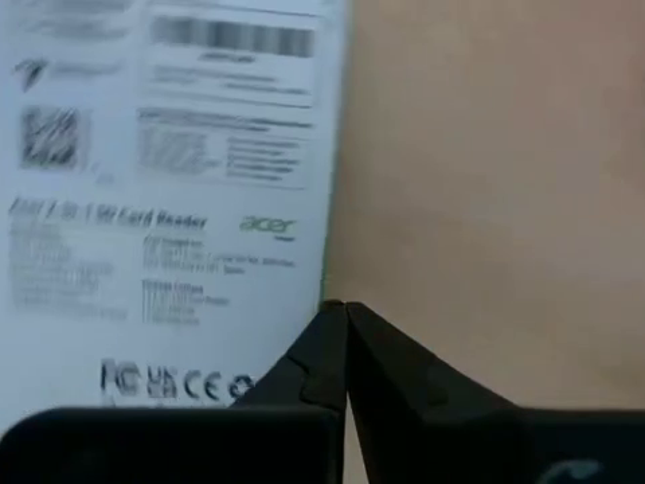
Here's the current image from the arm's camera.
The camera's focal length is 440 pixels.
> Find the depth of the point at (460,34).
About 113 millimeters.
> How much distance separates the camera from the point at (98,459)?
About 35 millimeters.
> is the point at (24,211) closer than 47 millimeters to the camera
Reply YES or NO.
NO.
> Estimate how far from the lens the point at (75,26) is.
About 91 millimeters.
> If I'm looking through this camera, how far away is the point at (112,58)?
About 92 millimeters.
